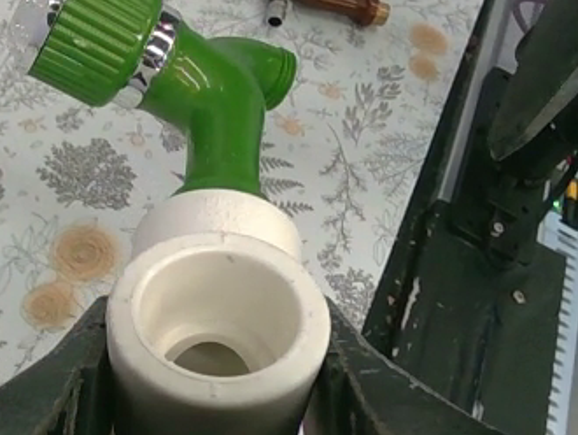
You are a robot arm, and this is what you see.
Query: I'd like to know the distance between pixel [35, 28] and pixel [253, 92].
a. 2.1 cm
b. 4.1 cm
c. 5.7 cm
d. 2.9 cm
Result: c
Query: Can you tell if pixel [251, 211] is closer to the camera than pixel [30, 267]?
a. Yes
b. No
Result: a
Query: Nearer to camera: pixel [272, 185], or pixel [253, 92]?
a. pixel [253, 92]
b. pixel [272, 185]
Result: a
Query: Guess how far pixel [90, 376] is from the lens.
a. 17.3 cm
b. 9.7 cm
Result: b
